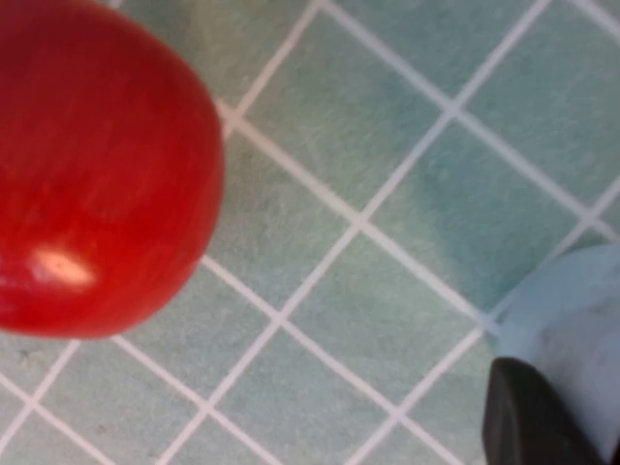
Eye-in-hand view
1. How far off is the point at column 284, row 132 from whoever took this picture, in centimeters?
18.6 centimeters.
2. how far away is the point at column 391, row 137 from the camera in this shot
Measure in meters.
0.182 meters.
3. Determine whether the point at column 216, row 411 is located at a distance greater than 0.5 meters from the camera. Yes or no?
No.
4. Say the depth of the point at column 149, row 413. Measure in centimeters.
21.3 centimeters.
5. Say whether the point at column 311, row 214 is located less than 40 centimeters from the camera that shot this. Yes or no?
Yes.
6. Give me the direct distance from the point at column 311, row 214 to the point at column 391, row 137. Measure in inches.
1.4 inches.
